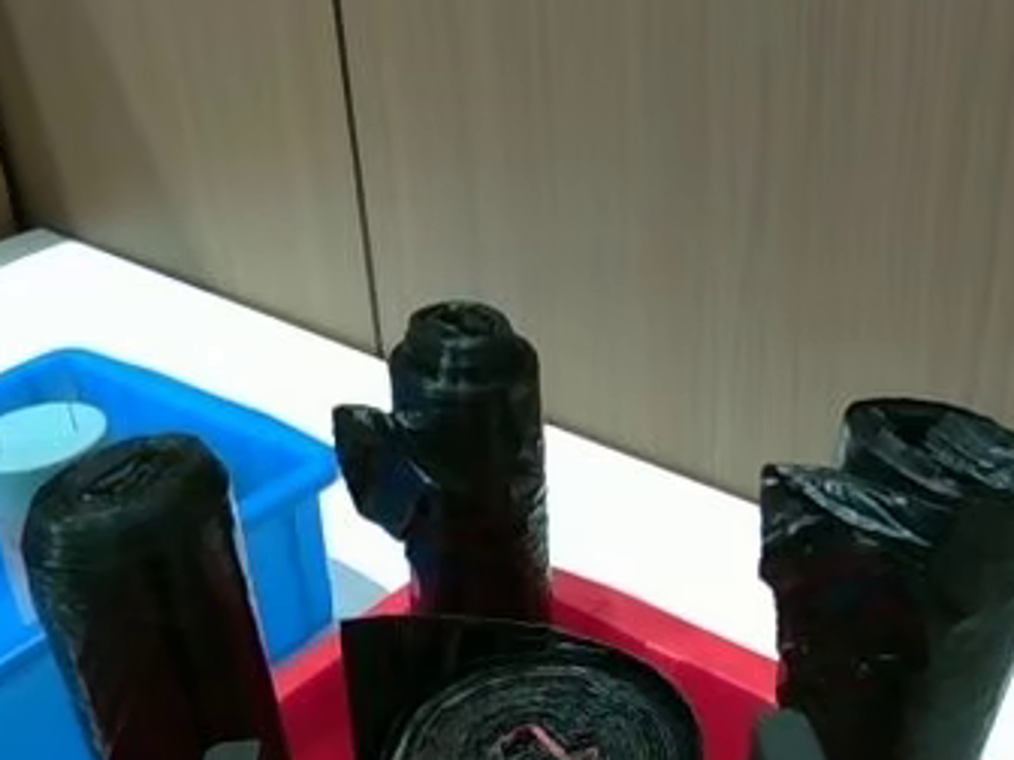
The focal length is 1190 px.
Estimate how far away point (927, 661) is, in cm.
22.5
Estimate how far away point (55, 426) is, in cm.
43.1
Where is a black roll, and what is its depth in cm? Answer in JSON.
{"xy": [448, 471], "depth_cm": 29.4}
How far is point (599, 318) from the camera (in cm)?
53.7
